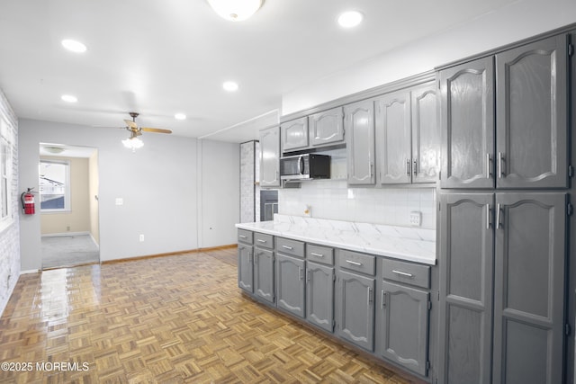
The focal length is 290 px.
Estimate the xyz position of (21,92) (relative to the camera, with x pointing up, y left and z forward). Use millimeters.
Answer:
(1184, 3164, 3436)

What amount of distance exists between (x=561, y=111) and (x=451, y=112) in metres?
0.50

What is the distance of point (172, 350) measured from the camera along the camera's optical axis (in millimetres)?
2457

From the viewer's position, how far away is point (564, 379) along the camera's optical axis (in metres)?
1.44

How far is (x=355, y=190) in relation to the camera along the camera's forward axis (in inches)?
120

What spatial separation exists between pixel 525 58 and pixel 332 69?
1.70 metres

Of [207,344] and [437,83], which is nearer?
[437,83]

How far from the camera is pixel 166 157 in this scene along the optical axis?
605 cm

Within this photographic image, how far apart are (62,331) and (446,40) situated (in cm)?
425

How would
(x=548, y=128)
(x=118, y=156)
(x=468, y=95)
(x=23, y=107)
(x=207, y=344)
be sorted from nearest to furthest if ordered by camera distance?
(x=548, y=128) → (x=468, y=95) → (x=207, y=344) → (x=23, y=107) → (x=118, y=156)

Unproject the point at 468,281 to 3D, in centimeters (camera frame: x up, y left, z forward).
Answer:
(-53, -106, 171)

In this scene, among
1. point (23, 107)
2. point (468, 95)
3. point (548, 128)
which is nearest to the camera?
point (548, 128)

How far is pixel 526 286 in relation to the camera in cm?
152

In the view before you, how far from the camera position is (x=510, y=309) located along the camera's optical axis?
5.16 ft

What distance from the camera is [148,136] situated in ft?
19.1

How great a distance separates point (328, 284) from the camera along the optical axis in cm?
253

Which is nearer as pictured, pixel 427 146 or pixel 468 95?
pixel 468 95

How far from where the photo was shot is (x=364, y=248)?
2.21 metres

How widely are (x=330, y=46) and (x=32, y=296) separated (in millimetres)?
4631

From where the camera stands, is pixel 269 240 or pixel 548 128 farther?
pixel 269 240

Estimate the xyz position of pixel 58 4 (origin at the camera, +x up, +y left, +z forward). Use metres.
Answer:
(1.20, 1.47, 1.86)

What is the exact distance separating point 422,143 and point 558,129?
0.84m

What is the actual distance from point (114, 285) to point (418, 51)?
185 inches
